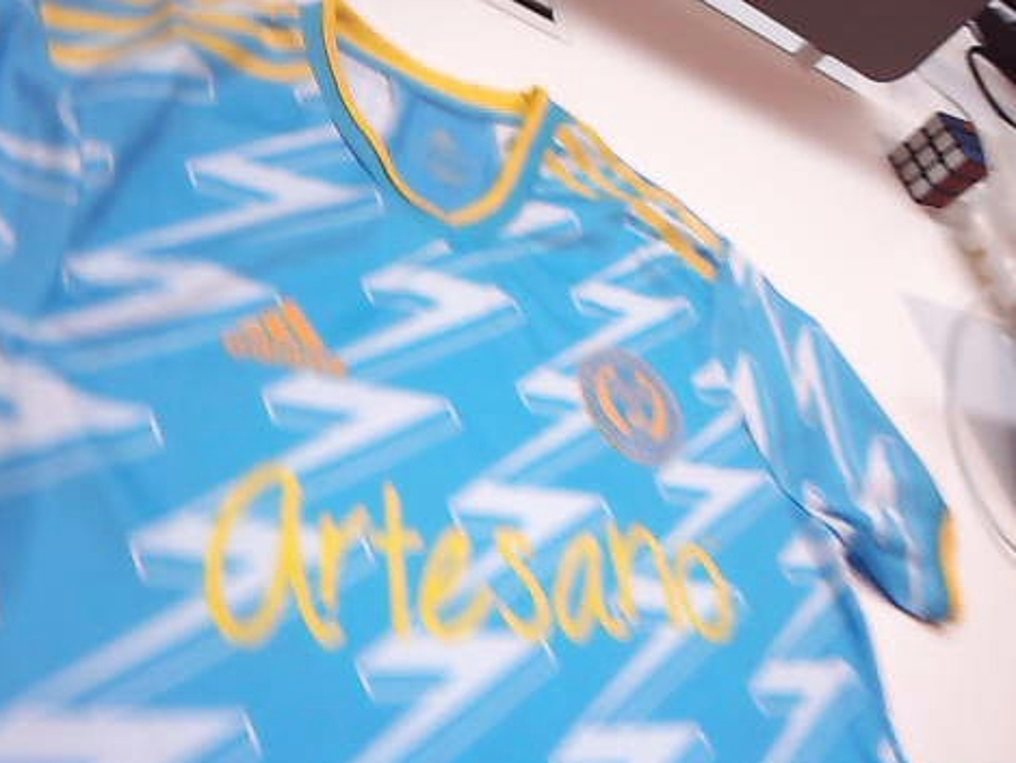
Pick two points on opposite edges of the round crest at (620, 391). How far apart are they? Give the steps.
True size ~ 7.2 cm
Opposite edges: (592, 353), (670, 457)
Size in pixels = sqrt((670 - 592)**2 + (457 - 353)**2) = 130 px
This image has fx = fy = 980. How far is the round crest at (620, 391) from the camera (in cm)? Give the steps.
Depth = focal length * true size / size in pixels = 980 * 7.2 / 130 = 54.3 cm
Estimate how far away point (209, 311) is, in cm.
40.3
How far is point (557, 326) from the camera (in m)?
0.53
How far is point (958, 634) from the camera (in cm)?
64.1
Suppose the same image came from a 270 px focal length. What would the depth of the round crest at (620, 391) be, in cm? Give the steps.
Depth = focal length * true size / size in pixels = 270 * 7.2 / 130 = 15.0 cm
